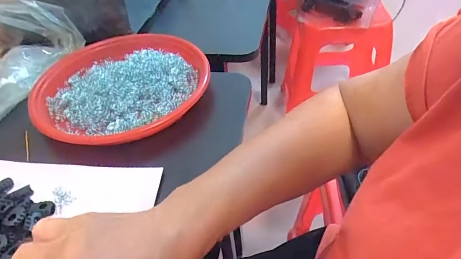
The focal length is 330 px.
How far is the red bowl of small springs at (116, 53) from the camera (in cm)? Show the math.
Endpoints: (27, 110), (209, 70)
True span ≈ 26.1 cm
Span in pixels = √((209 − 27)² + (110 − 70)²) = 186 px
Distance from the camera = focal length × true span ÷ span in pixels = 330 × 26.1 ÷ 186 = 46.3 cm
